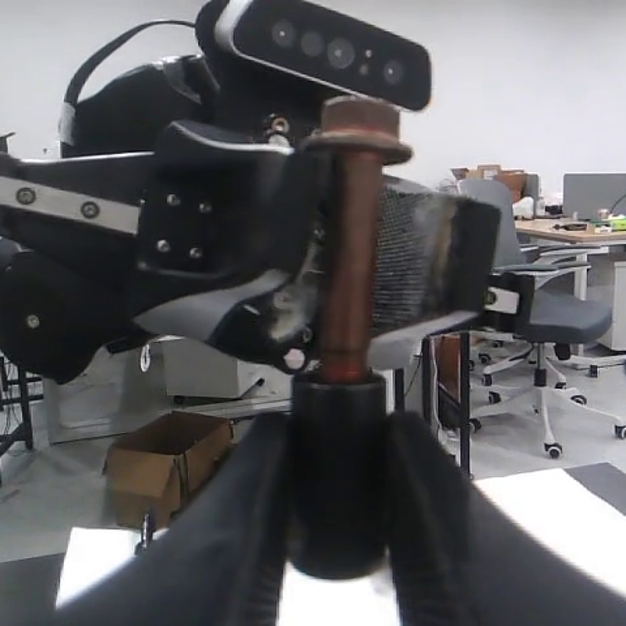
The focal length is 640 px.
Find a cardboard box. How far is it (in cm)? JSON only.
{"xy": [158, 463], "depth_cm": 196.7}
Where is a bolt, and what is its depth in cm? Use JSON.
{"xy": [91, 209], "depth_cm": 17.6}
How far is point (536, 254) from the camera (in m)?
3.155
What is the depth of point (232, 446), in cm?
226.8
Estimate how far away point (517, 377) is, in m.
3.154
